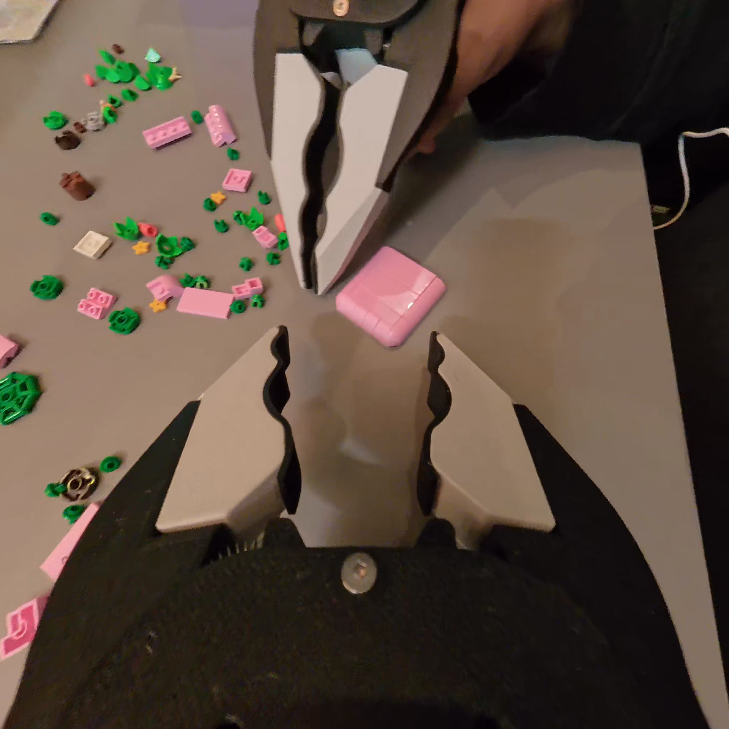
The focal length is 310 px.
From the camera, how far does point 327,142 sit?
15.0 cm

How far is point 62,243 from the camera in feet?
0.679

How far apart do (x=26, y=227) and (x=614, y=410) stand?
1.264ft

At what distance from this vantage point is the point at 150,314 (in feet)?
0.609

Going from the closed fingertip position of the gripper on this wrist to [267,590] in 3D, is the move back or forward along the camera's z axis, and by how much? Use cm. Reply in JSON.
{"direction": "back", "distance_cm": 10.5}

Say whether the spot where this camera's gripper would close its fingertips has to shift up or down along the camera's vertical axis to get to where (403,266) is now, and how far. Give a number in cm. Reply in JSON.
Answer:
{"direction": "up", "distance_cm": 4.2}

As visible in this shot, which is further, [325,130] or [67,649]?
[325,130]

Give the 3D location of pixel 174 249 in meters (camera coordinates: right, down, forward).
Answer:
(-0.123, -0.075, 0.198)

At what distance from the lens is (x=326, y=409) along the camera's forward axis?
162mm

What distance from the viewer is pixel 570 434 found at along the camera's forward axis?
0.151 meters

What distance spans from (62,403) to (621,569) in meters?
0.243

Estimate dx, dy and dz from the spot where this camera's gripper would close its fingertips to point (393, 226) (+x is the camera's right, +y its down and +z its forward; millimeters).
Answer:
(19, -75, 46)

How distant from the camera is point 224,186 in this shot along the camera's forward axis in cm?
21.2

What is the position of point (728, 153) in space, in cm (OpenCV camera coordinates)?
(21.3, -12.3, 17.9)

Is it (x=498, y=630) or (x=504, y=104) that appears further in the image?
(x=504, y=104)

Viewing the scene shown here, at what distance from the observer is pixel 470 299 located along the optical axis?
179 millimetres

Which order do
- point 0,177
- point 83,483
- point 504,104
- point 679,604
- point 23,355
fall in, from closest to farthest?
point 679,604 → point 83,483 → point 23,355 → point 504,104 → point 0,177

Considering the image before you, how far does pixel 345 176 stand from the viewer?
14.0cm

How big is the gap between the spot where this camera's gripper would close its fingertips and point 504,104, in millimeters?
190

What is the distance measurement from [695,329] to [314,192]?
0.206 m

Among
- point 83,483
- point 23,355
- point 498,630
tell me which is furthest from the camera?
point 23,355

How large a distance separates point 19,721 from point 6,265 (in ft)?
0.909

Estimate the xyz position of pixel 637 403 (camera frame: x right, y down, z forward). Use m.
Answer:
(0.137, 0.020, 0.154)

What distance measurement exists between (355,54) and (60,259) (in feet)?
0.719

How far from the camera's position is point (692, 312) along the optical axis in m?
0.160

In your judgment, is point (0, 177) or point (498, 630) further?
point (0, 177)

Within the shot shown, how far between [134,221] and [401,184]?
0.181 m
